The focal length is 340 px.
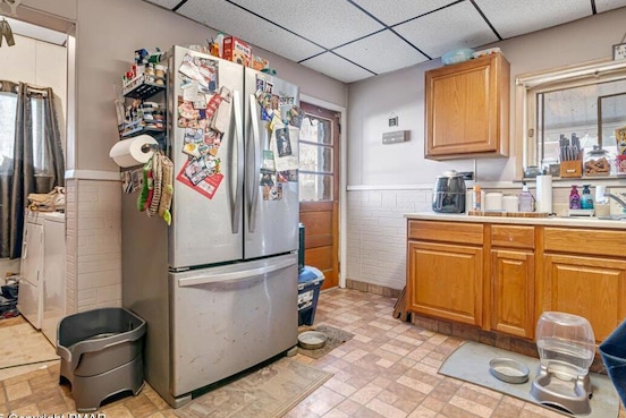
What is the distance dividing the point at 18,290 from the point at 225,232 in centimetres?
263

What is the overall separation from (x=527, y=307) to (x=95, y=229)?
286cm

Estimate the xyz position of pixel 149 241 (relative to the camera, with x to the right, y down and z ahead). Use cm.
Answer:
(-93, 19, 195)

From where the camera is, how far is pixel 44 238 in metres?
2.61

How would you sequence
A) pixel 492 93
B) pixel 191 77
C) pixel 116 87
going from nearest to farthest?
pixel 191 77
pixel 116 87
pixel 492 93

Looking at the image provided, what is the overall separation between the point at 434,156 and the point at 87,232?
9.04 feet

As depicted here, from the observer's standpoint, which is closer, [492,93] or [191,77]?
[191,77]

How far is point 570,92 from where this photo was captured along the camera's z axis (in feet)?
8.63

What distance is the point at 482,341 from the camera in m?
2.51

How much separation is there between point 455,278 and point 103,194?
2541 mm

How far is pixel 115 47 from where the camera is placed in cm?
219

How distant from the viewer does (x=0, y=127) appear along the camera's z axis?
10.8 feet

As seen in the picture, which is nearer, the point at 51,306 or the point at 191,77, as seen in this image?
the point at 191,77

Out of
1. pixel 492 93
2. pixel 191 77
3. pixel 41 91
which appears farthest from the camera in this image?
pixel 41 91

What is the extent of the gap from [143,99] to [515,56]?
9.54 feet

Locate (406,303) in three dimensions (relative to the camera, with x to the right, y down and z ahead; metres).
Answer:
(0.80, 0.80, 2.86)

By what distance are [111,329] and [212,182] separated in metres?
1.18

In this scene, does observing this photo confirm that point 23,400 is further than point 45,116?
No

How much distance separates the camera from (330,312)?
3.21 metres

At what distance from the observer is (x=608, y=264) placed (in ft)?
6.42

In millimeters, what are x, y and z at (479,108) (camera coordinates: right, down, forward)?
(1371, -832, 2692)

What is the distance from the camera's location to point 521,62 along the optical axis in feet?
8.96

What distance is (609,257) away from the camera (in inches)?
77.0
